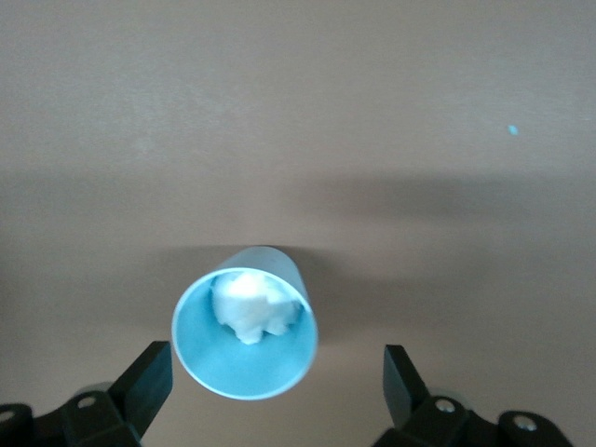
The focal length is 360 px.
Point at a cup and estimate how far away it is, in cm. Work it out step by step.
Position in the image: (237, 370)
Edge pixels: (183, 363), (308, 297)
Span in pixels = √((308 - 183)² + (363 - 297)²) = 141 px
True span ≈ 7.8 cm
Distance from the camera = focal length × true span / span in pixels = 360 × 7.8 / 141 = 19.9 cm
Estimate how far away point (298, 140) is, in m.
0.250
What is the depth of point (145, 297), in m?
0.275
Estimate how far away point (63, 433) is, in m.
0.096
